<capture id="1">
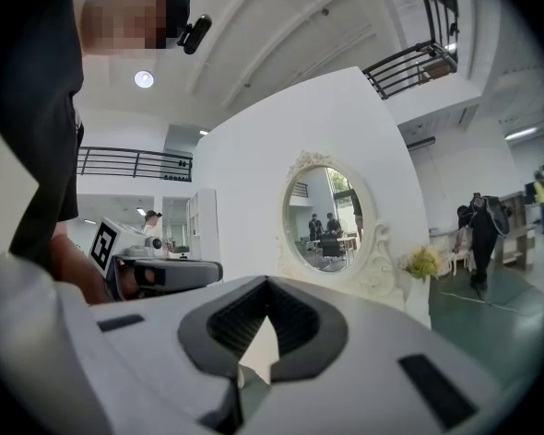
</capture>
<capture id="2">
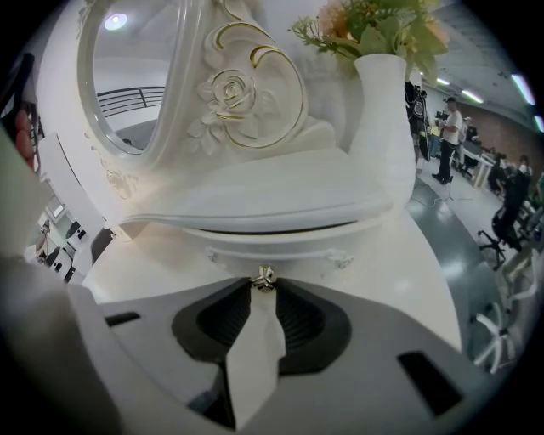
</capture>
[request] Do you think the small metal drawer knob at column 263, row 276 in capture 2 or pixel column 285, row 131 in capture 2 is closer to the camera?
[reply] The small metal drawer knob at column 263, row 276 in capture 2.
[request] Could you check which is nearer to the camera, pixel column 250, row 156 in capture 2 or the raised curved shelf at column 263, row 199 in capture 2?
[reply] The raised curved shelf at column 263, row 199 in capture 2.
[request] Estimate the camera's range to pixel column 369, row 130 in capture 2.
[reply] 10.5 cm.
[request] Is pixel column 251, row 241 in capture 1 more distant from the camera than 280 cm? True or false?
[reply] False.
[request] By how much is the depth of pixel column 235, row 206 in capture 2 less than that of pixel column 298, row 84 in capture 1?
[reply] 67.5 cm.
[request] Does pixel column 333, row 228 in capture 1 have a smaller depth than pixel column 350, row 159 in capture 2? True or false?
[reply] False.
